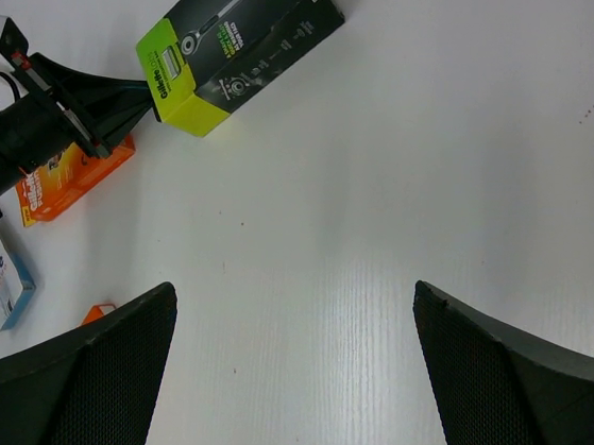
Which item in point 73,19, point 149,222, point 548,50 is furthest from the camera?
point 73,19

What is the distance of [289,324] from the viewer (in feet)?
1.182

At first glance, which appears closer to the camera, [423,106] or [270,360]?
[423,106]

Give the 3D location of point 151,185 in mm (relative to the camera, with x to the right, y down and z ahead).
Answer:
(-161, -41, 460)

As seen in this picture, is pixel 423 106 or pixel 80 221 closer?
pixel 423 106

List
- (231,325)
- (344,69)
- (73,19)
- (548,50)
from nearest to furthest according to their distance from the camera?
(548,50)
(344,69)
(231,325)
(73,19)

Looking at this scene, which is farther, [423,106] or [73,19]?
[73,19]

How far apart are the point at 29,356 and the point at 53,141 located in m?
0.361

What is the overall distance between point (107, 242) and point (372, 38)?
361 millimetres

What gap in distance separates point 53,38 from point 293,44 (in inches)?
16.32

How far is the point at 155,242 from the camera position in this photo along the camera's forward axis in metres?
0.447

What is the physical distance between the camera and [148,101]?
41.9cm

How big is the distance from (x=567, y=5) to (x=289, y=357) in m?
0.336

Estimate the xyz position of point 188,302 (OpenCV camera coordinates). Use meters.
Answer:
(-0.109, 0.081, 0.417)

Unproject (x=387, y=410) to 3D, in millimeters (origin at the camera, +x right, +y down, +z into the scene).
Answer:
(69, 144, 313)

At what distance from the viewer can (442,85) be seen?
321mm

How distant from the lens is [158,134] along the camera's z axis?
463 mm

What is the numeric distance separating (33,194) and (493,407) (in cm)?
58.4

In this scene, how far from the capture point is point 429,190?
0.317m

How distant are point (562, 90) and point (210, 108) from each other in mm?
288

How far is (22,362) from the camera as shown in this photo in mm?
79

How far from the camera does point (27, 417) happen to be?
2.64 inches

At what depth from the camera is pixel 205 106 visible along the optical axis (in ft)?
1.284
